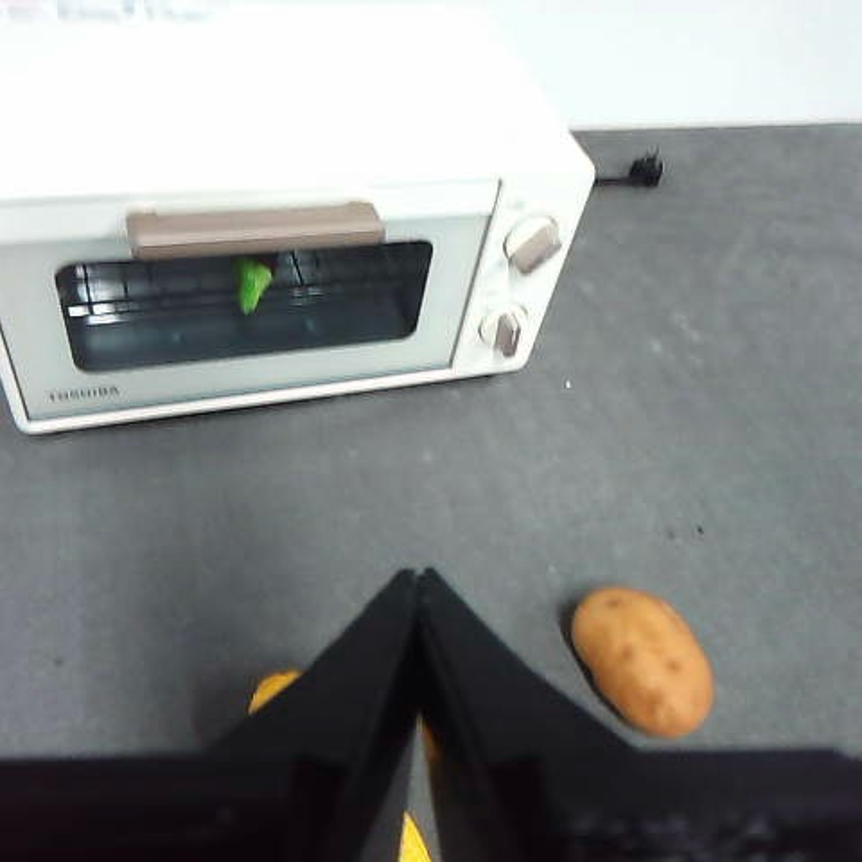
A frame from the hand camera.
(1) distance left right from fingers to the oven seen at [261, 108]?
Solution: Left: 0.092 meters
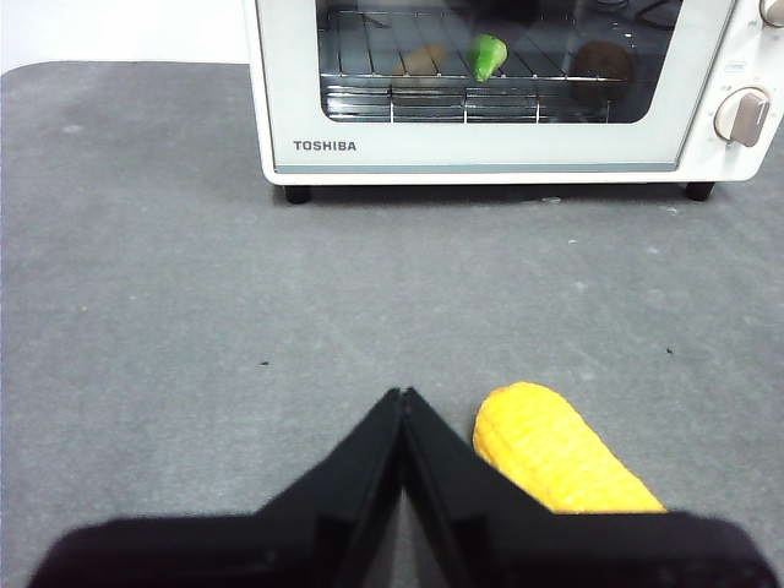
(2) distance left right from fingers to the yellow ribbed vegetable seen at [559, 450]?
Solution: Right: 0.055 meters
